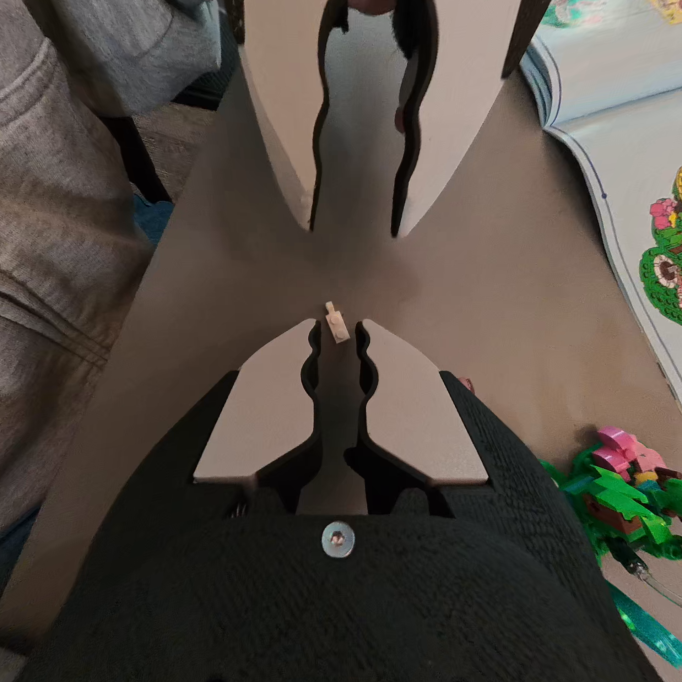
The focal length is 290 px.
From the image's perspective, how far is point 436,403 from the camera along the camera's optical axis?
0.08 m

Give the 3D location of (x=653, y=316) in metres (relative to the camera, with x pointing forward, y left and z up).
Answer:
(0.167, -0.182, 0.014)

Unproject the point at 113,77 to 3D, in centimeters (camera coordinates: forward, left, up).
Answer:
(18.1, 14.4, 16.7)

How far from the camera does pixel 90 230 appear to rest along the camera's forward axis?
16.2 cm

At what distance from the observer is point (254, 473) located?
6.4cm

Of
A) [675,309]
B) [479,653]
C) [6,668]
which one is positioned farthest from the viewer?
[675,309]

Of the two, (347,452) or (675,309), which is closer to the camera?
(347,452)

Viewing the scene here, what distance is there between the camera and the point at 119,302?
206 millimetres

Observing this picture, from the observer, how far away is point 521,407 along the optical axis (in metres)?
0.15

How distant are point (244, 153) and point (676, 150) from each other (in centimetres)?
25.8

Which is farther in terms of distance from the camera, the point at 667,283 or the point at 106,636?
the point at 667,283

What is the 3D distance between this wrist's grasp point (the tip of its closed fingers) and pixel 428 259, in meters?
0.07

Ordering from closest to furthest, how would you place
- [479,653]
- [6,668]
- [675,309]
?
[479,653], [6,668], [675,309]

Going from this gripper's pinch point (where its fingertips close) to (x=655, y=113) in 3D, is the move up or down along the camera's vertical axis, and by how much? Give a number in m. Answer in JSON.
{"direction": "up", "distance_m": 0.133}

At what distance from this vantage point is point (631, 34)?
0.575 feet

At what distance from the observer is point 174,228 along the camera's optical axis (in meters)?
0.16

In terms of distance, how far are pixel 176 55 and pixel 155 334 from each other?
7.16 inches

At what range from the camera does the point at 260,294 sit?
6.11 inches

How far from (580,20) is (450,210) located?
0.15m

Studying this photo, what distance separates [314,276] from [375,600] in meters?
0.14

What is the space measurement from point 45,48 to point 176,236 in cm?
9.8

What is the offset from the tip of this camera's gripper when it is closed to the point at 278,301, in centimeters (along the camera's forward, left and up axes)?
(1.1, 3.3, 1.4)

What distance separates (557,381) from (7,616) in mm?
287

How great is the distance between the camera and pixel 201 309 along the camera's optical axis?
0.15 m

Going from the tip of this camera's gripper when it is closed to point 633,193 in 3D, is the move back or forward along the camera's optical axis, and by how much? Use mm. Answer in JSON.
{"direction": "forward", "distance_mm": 25}

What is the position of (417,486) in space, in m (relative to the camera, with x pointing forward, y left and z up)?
(0.064, -0.017, -0.033)

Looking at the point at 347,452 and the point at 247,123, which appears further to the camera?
the point at 247,123
